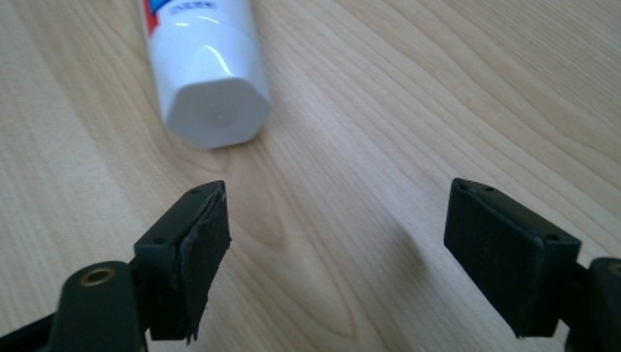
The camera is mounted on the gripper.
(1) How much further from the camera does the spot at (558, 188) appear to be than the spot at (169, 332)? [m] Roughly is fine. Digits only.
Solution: 0.06
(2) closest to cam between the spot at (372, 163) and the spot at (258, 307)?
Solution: spot at (258, 307)
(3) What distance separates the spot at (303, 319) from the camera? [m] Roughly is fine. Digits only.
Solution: 0.11
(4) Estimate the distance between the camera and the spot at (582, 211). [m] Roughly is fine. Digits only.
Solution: 0.12
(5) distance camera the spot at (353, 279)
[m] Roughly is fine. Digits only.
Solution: 0.11
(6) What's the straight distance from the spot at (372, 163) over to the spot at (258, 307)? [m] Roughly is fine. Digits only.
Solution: 0.07
